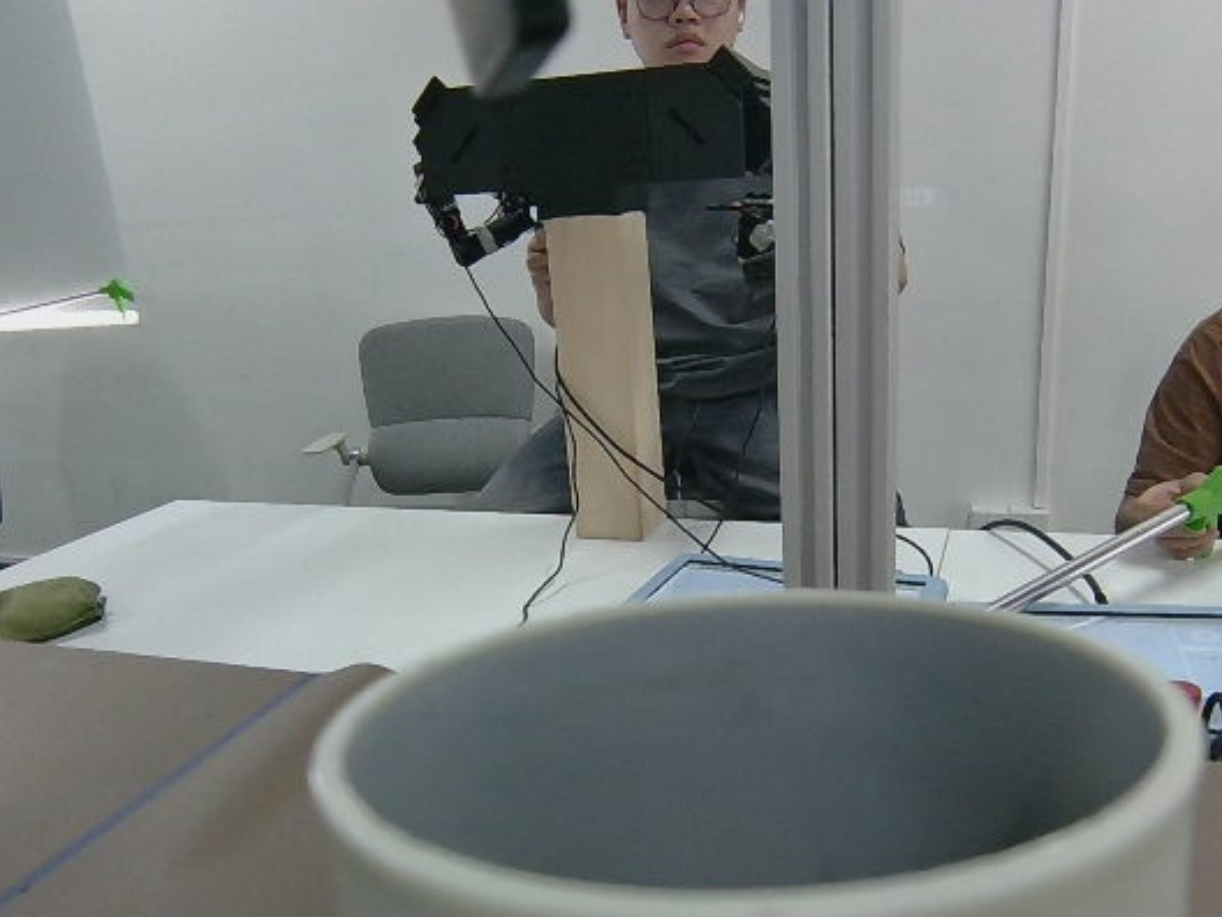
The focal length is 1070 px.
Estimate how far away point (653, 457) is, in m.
1.37
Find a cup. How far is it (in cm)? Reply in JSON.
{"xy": [790, 851], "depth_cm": 15.7}
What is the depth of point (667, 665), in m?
0.15
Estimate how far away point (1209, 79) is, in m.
2.11
